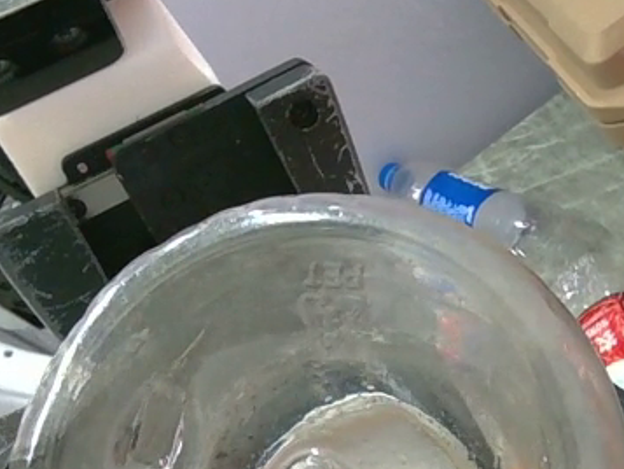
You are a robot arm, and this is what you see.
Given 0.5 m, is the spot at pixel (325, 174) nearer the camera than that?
yep
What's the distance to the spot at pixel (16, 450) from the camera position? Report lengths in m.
0.093
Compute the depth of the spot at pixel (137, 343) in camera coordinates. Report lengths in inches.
3.8
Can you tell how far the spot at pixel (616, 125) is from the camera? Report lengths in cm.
40.3
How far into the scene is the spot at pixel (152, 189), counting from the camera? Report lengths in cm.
20.5
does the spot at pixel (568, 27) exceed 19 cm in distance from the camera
yep
